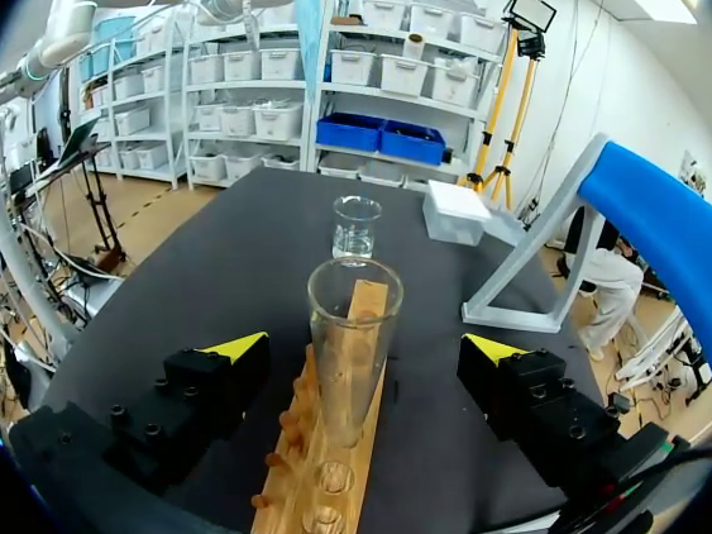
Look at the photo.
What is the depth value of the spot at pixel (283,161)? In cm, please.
190.0

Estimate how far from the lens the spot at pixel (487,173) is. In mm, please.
2019

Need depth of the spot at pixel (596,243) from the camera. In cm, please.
21.8

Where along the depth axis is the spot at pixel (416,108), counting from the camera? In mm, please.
1873

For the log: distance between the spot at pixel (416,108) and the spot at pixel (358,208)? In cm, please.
199.9

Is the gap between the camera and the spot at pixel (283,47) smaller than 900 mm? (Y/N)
N

